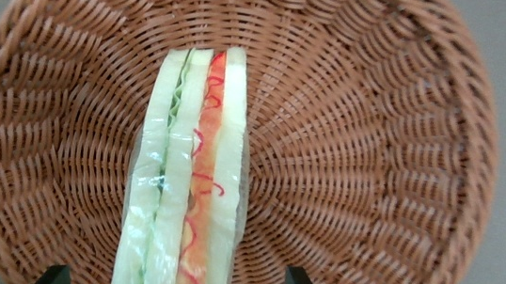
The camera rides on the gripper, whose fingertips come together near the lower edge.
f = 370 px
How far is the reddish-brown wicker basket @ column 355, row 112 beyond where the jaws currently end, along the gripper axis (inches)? Approximately 3.0 in.
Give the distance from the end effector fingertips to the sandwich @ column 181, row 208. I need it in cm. About 3.0 cm.
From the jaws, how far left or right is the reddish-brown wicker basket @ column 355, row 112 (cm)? 10.6 cm to the right to line up with the reddish-brown wicker basket @ column 355, row 112.
